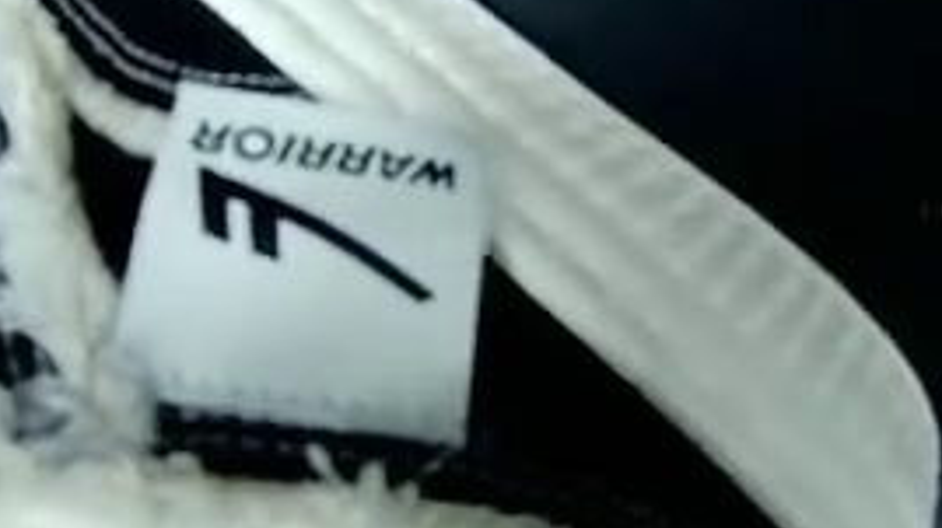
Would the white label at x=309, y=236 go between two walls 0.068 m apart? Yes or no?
yes
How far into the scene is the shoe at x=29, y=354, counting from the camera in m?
Roughly 0.060 m.
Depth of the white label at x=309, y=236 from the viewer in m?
Close to 0.074 m.
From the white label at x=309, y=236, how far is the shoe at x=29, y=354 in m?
That's roughly 0.031 m.
